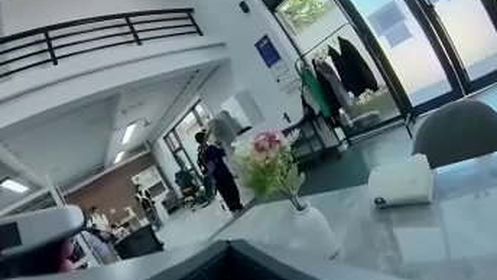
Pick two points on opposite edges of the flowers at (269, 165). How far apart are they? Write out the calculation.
True span ~ 13.1 cm
Opposite edges: (269, 132), (269, 195)
Span in pixels = 195 - 132 = 63 px
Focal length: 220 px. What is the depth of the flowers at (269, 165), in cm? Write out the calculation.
Depth = focal length * true span / span in pixels = 220 * 13.1 / 63 = 45.7 cm
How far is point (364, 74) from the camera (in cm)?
224.5
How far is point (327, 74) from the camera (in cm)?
263.2
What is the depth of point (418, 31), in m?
2.039
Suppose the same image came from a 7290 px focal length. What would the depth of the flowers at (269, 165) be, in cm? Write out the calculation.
Depth = focal length * true span / span in pixels = 7290 * 13.1 / 63 = 1515.9 cm
